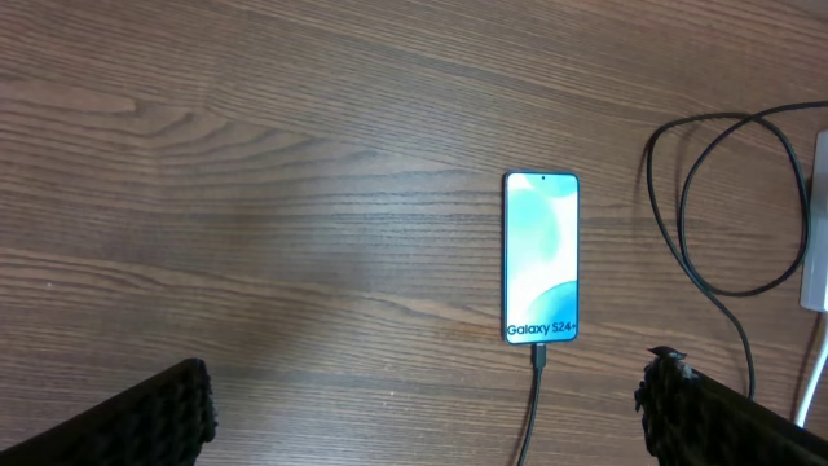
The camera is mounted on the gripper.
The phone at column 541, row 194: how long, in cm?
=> Approx. 15.7 cm
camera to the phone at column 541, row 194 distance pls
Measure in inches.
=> Approx. 15.2 in
